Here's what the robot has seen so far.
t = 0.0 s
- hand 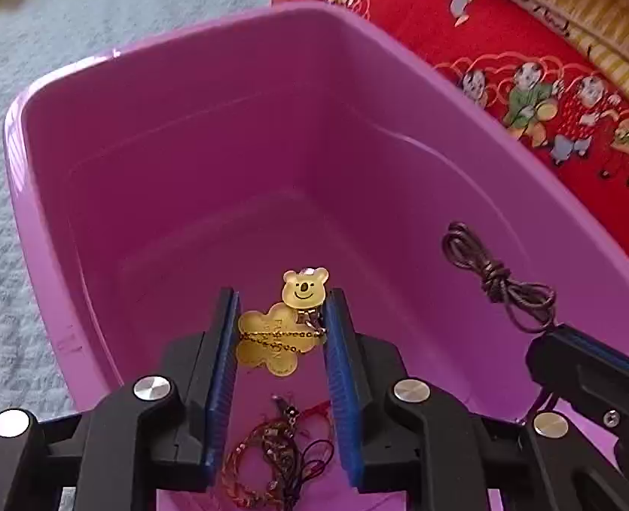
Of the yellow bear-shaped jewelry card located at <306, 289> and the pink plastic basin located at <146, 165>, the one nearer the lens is the yellow bear-shaped jewelry card.
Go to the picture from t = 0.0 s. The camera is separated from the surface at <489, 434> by eight centimetres.
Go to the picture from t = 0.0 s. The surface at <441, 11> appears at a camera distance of thirty-three centimetres.
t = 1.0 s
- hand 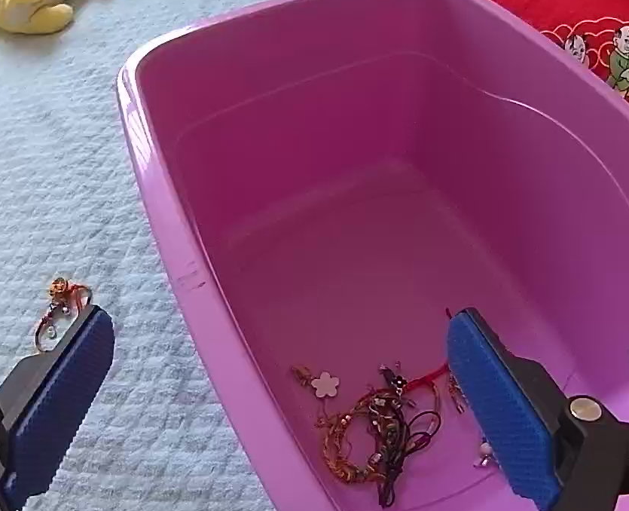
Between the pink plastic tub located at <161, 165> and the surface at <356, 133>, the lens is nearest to the pink plastic tub located at <161, 165>.
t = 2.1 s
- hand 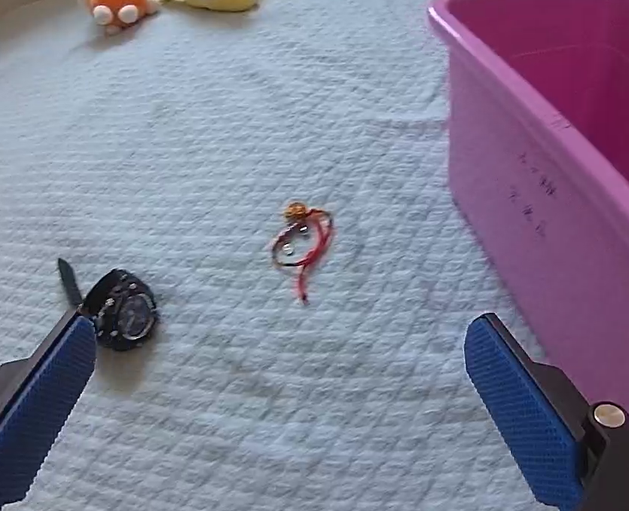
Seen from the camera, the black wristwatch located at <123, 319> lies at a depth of thirty-five centimetres.
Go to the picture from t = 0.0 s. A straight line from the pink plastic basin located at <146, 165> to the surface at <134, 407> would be twenty-eight centimetres long.
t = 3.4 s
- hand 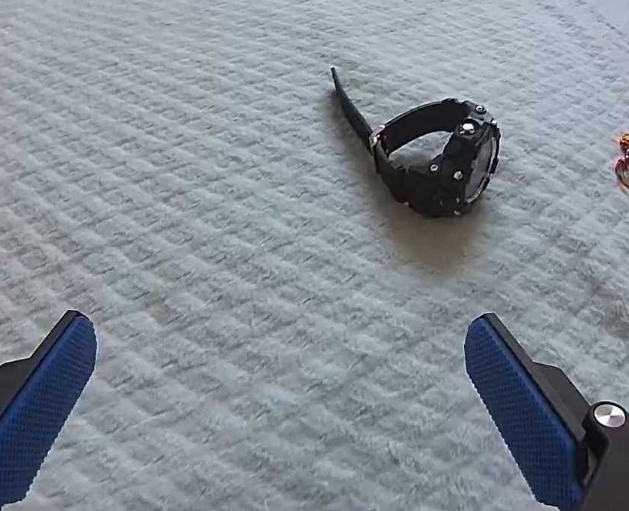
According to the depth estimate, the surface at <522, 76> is thirty-four centimetres from the camera.
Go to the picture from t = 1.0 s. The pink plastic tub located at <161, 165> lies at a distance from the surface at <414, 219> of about twenty-six centimetres.
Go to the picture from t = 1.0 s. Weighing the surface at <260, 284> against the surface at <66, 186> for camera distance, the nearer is the surface at <260, 284>.
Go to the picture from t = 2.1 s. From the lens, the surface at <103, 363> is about thirty-six centimetres away.
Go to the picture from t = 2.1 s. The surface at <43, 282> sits forty-one centimetres from the camera.
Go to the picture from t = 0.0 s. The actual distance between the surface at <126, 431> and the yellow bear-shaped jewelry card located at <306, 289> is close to seven centimetres.
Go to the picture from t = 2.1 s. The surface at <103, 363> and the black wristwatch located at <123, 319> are five centimetres apart.
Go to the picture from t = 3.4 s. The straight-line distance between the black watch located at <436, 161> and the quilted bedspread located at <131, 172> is seventeen centimetres.
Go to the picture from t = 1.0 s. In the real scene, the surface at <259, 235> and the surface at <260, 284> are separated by five centimetres, point to point.
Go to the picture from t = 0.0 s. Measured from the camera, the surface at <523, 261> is twenty-seven centimetres away.
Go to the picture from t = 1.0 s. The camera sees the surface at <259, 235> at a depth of thirty-nine centimetres.
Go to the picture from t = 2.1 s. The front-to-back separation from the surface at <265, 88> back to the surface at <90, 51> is thirteen centimetres.
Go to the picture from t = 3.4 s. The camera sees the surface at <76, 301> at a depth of twenty centimetres.
